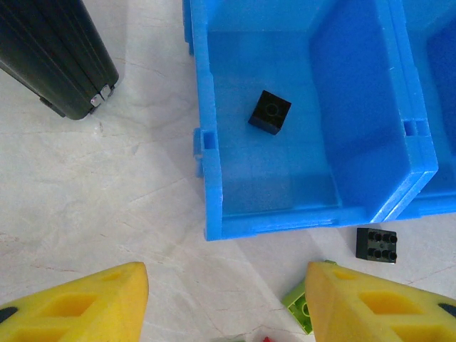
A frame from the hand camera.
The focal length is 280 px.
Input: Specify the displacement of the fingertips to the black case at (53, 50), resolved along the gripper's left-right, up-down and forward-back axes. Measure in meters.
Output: Left by 0.113 m, up by 0.064 m, forward by 0.131 m.
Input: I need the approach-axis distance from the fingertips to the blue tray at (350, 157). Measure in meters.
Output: Approx. 0.170 m.
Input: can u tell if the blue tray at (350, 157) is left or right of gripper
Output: Right.
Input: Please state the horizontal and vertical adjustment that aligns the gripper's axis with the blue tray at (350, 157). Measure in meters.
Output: Right by 0.118 m, down by 0.029 m.
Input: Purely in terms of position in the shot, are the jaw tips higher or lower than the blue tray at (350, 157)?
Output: Lower.
